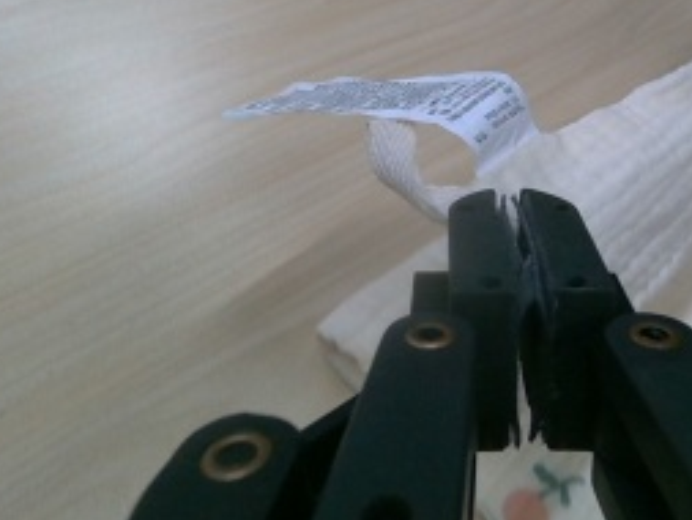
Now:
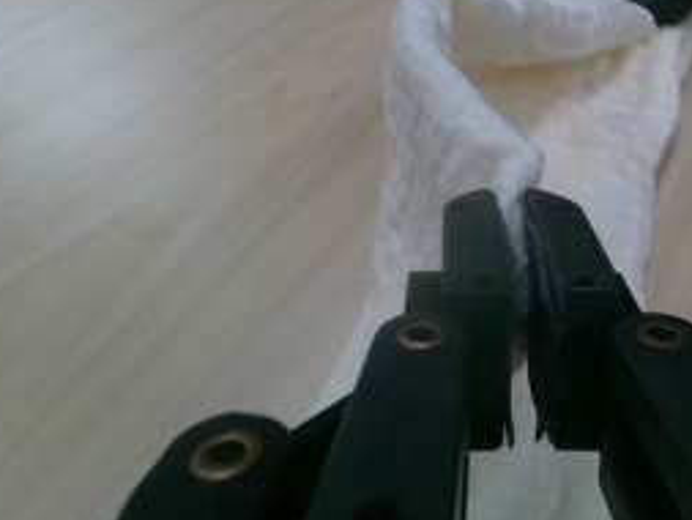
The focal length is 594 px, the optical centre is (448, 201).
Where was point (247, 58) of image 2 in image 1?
[445, 172]
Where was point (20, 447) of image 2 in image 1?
out of view
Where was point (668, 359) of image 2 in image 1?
on the gripper
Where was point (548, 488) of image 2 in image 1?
out of view
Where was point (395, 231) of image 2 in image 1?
hidden
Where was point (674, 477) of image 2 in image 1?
on the gripper
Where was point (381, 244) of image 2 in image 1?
hidden
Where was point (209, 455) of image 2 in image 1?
on the gripper
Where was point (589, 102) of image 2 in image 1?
out of view
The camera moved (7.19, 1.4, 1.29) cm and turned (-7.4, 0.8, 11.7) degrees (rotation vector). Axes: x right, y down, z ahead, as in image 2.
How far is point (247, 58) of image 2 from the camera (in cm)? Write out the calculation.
Same point in image 1: (445, 172)
Lens distortion: small
Without the rotation = (445, 172) rotated by (7.4, -0.8, -11.7) degrees = (423, 97)
Shift in x = 423 - 247 = 176 px
Pixels from centre = 423 - 448 = -25 px
Depth = (focal length * move right - pixels from centre * move ahead) / shift = (594 * 7.19 - (-25) * 1.29) / 176 = (4270.86 - (-32.25)) / 176 = 4303.11 / 176 = 24.4 cm
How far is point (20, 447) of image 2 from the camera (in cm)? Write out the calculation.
Same point in image 1: out of view, so can't triangulate
Depth by eye ≈ 14.8 cm
